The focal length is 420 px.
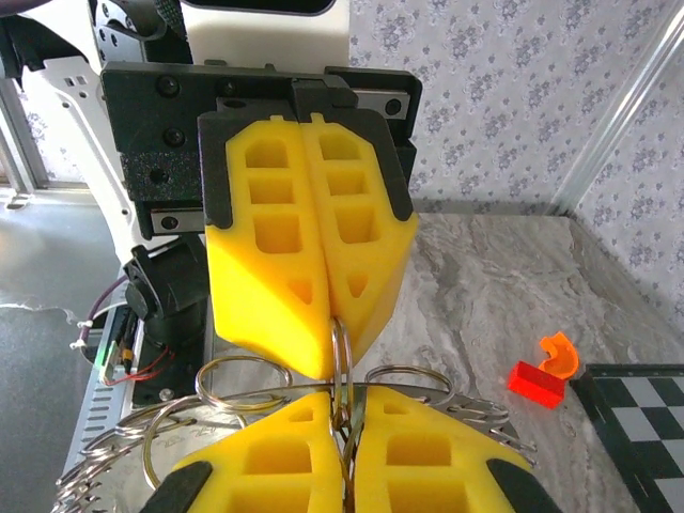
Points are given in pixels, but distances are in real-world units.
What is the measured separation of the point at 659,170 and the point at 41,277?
0.982 meters

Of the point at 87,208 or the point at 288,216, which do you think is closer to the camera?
the point at 288,216

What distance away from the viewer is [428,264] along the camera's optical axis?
2.257 feet

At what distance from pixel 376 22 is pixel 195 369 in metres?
0.533

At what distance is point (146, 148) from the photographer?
0.127 meters

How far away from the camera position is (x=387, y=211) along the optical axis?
10.3 cm

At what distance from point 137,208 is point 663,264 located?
84.6 cm

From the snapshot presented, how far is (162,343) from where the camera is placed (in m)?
0.476

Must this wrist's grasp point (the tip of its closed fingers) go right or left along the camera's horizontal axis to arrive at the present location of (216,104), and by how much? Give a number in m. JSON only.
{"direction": "left", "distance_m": 0.039}

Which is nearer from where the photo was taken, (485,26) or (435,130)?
(485,26)

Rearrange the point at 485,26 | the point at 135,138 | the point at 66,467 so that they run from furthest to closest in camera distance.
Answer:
the point at 485,26 > the point at 66,467 > the point at 135,138

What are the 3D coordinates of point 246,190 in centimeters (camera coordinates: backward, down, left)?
(-9.7, -1.5, 2.3)

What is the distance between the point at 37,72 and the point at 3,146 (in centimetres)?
33.3

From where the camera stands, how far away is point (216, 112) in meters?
0.114

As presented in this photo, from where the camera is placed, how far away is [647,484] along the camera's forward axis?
1.439 ft

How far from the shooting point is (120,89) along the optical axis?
0.377 ft

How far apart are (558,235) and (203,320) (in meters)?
0.684

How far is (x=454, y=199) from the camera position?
0.868 meters

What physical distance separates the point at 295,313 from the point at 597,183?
0.943 m

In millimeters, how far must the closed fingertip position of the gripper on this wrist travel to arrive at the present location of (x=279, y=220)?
46

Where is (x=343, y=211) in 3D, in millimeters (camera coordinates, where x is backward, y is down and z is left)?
(-100, -11, 0)

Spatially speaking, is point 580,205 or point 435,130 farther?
point 580,205

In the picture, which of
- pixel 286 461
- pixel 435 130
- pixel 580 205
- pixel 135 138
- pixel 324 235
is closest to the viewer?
pixel 286 461

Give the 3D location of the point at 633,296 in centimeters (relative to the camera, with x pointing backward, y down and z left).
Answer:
(-71.8, 6.9, -50.3)

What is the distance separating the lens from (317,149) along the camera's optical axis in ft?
0.355

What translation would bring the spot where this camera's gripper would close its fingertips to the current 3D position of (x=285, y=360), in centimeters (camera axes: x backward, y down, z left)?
(-0.3, -1.2, 1.4)

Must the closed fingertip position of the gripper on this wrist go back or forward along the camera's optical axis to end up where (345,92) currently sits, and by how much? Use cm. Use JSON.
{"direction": "forward", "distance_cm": 3.0}
